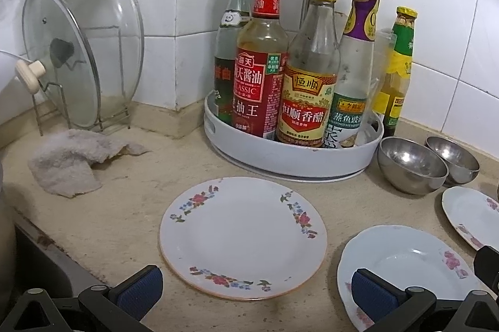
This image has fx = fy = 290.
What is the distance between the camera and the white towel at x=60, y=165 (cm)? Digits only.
33.7

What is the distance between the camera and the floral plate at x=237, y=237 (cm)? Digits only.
30.7

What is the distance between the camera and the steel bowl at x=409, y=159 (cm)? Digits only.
42.7

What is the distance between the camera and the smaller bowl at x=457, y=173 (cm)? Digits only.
40.7

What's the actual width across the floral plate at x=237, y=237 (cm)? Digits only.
17.1

